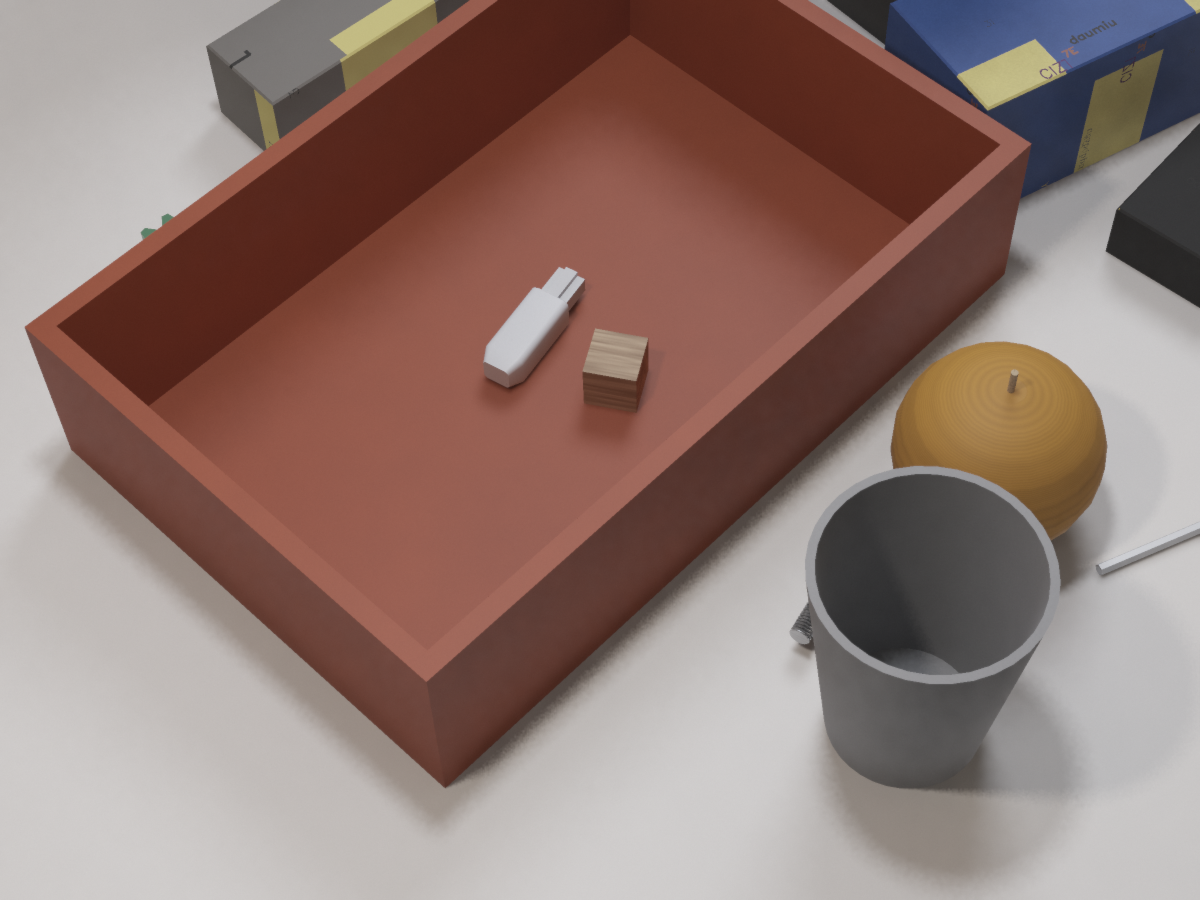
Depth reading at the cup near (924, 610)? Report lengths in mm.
757 mm
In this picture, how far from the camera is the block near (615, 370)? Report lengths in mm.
820 mm
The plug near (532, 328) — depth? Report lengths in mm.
838 mm
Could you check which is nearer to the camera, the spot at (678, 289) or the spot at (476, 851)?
The spot at (476, 851)
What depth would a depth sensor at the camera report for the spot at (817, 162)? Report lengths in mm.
900 mm
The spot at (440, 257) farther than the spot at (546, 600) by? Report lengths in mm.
154 mm
